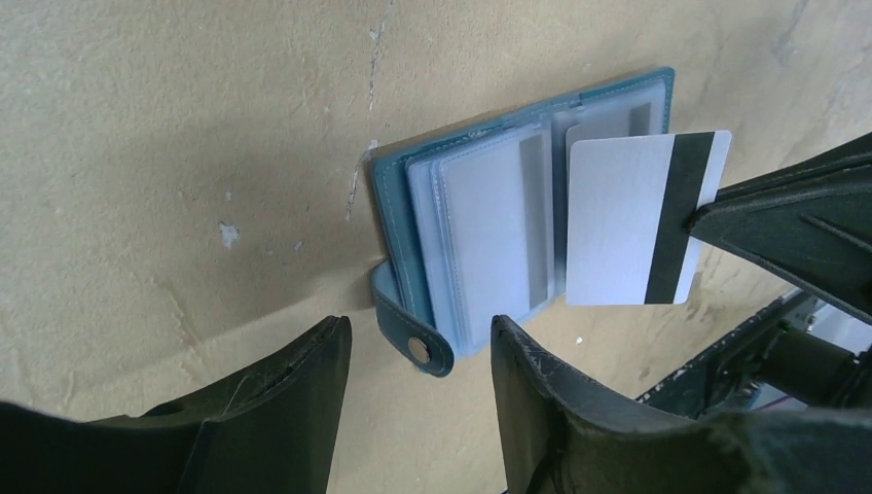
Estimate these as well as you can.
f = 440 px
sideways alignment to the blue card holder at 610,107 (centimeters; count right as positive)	+8.2
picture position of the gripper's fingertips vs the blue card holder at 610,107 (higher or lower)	lower
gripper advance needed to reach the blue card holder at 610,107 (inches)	3.8
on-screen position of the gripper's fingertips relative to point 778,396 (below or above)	above
